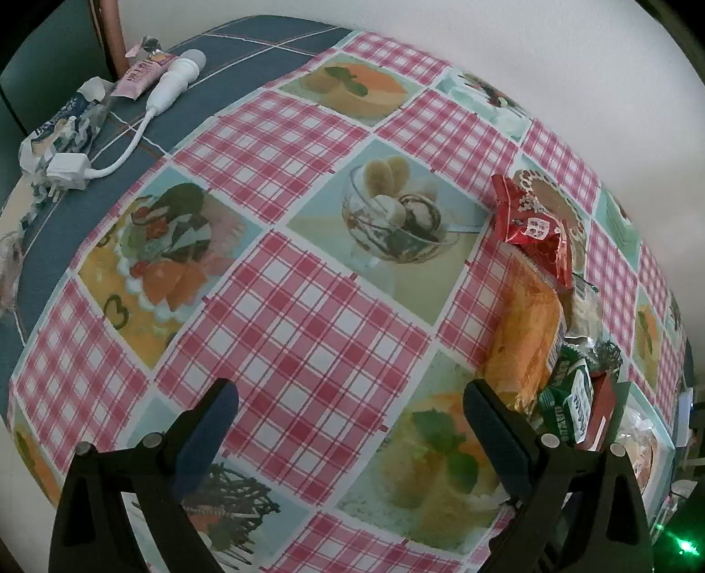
Can you see whether the spot at pixel column 324, row 444 or the spot at pixel column 465, row 252 is farther from the camera?
the spot at pixel column 465, row 252
Between the spot at pixel column 213, row 348 and the spot at pixel column 463, row 204, what's closest to the camera?
the spot at pixel column 213, row 348
Camera distance of the spot at pixel column 583, row 286?
about 17.7 centimeters
need distance the spot at pixel column 583, row 286 to the spot at pixel column 324, row 444
about 23.2 centimeters
What's the range from the camera to the spot at pixel column 156, row 176?
about 17.1 centimeters
Work out how far the spot at pixel column 318, row 301 is from the camera's viewpoint.
about 15.9 centimeters
